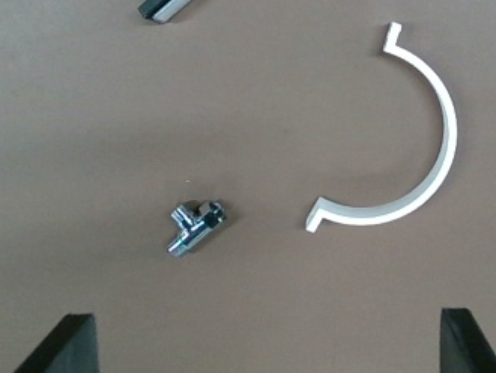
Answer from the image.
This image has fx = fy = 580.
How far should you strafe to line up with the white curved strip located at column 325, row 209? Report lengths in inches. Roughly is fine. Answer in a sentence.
The lateral shift required before the jaws line up with the white curved strip located at column 325, row 209 is 1 in to the right.

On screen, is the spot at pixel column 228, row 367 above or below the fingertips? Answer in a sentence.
The spot at pixel column 228, row 367 appears below the fingertips in the frame.

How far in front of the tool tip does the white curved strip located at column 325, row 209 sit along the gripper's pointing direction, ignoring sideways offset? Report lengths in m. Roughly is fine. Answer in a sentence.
Ignoring sideways offset, the white curved strip located at column 325, row 209 is ahead of the fingertips along the gripper's axis by 0.34 m.

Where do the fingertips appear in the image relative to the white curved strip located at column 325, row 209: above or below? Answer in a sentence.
The fingertips appear below the white curved strip located at column 325, row 209 in the image.

